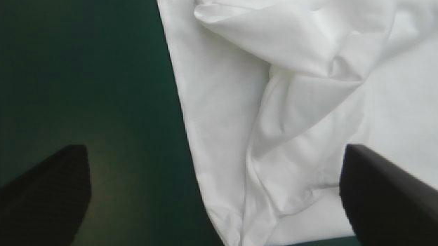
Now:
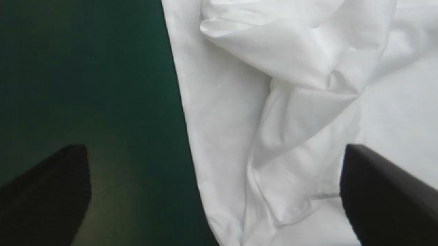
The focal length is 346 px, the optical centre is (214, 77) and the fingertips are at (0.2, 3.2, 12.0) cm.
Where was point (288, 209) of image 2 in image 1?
[290, 199]
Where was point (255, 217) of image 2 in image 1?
[256, 207]
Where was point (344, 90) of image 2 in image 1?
[347, 77]
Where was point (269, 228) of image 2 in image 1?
[270, 218]
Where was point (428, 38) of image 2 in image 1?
[434, 19]
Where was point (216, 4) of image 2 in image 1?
out of view
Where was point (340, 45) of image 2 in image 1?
[343, 28]
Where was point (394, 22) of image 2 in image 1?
[399, 2]
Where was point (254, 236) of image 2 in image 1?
[255, 226]
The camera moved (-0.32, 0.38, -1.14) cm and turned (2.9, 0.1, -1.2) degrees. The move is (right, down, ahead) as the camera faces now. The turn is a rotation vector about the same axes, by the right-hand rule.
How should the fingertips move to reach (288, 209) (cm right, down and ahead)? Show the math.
Same point in image 1: (290, 199)
Lens distortion: small, but there's too little parallax to triangulate reliably
Depth by eye: about 25.4 cm
Right of the camera = (x - centre x) * depth / focal length = (288 - 214) * 25.4 / 346 = 5.4 cm
Down from the camera = (y - centre y) * depth / focal length = (209 - 77) * 25.4 / 346 = 9.7 cm
From the fingertips = (right, down, depth) - fingertips = (5.4, 9.7, 25.4) - (0.2, 3.2, 12.0) = (5.2, 6.5, 13.4) cm
Would closing now pinch that exact spot? no
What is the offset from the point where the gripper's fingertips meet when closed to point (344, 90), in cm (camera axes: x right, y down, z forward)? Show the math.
Same point in image 1: (347, 77)
Lens distortion: small
Without the rotation = (347, 77) rotated by (-2.9, -0.1, 1.2) degrees = (346, 97)
Disparity in y = 97 - 90 = 7 px, too small to triangulate
Depth by eye: about 23.5 cm
Right of the camera = (x - centre x) * depth / focal length = (344 - 214) * 23.5 / 346 = 8.8 cm
Down from the camera = (y - centre y) * depth / focal length = (90 - 77) * 23.5 / 346 = 0.9 cm
From the fingertips = (right, down, depth) - fingertips = (8.8, 0.9, 23.5) - (0.2, 3.2, 12.0) = (8.6, -2.3, 11.5) cm
Would closing now pinch that exact spot? no
